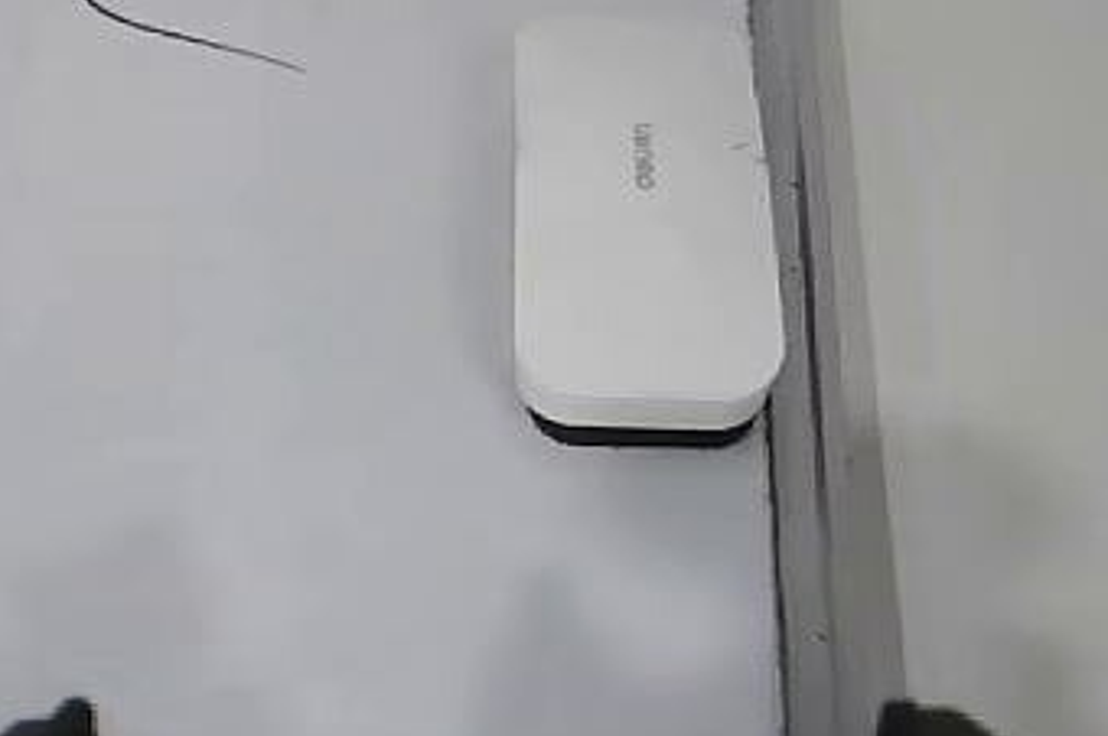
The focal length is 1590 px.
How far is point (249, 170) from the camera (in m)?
0.42
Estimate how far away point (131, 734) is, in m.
0.33
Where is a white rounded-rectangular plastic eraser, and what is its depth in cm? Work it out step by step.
Location: (653, 327)
Edge pixels: (516, 224), (770, 224)
Apparent span = 770 − 516 = 254 px
Real span ≈ 6.0 cm
Depth = focal length × real span ÷ apparent span = 1590 × 6.0 ÷ 254 = 37.6 cm
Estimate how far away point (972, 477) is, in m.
0.38
